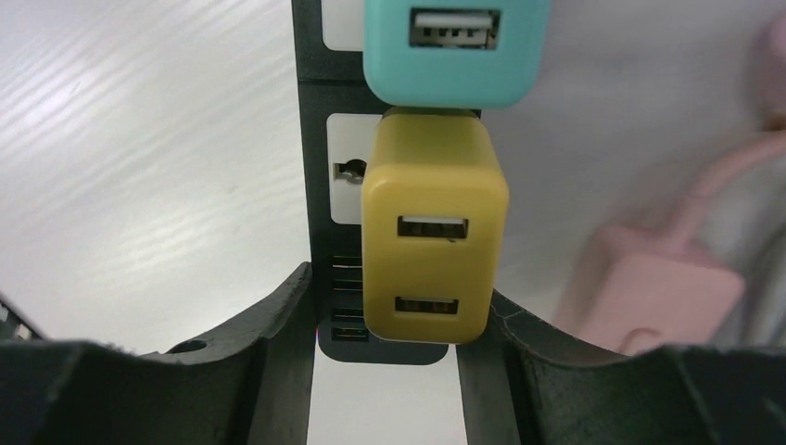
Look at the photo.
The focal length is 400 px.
1. With the gripper opened to 40 millimetres, will the yellow plug fit between the fingers?
Yep
2. Need to know how long the yellow plug is before moving on.
close to 49 millimetres
3. the depth at the adapter at (451,50)?
65 millimetres.
